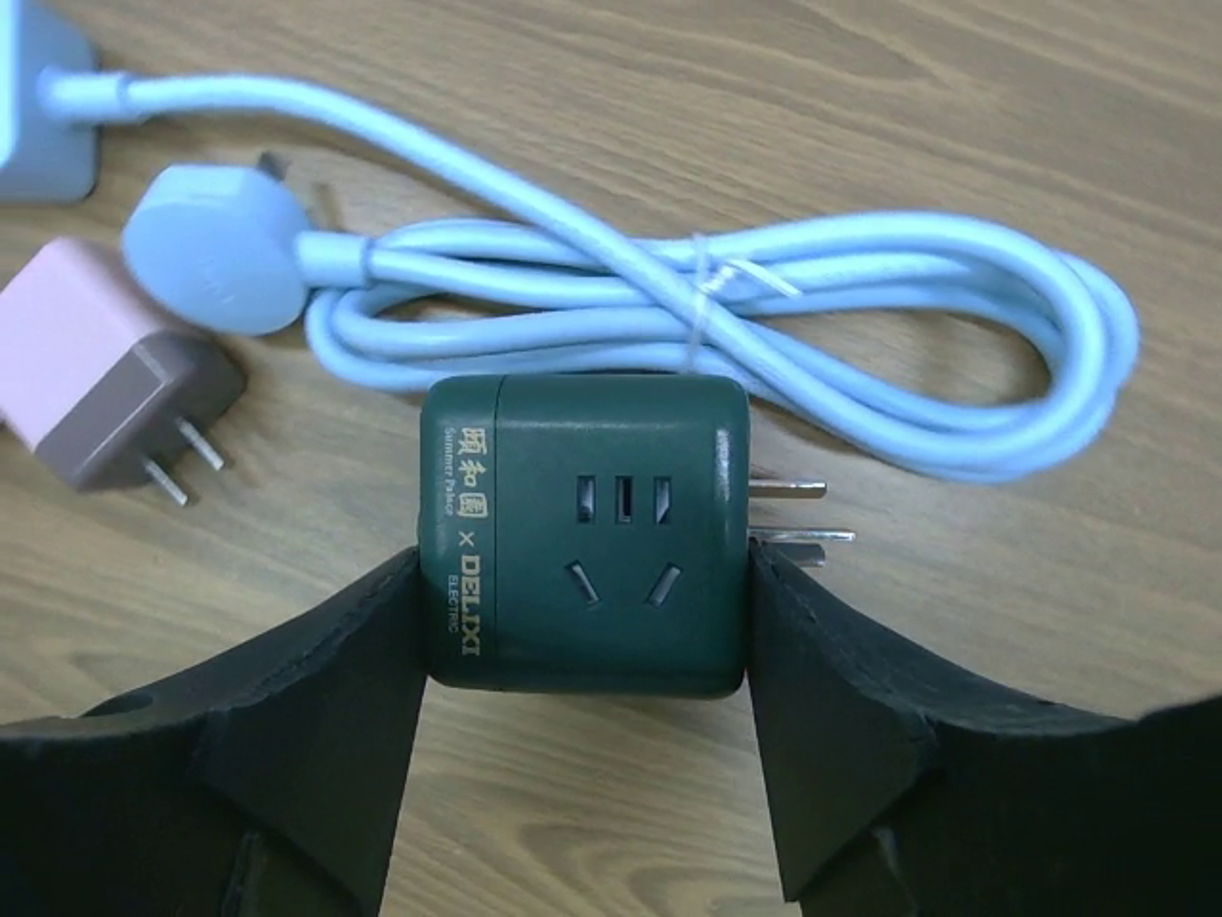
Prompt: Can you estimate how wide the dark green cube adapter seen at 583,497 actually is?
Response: approx. 2.2 inches

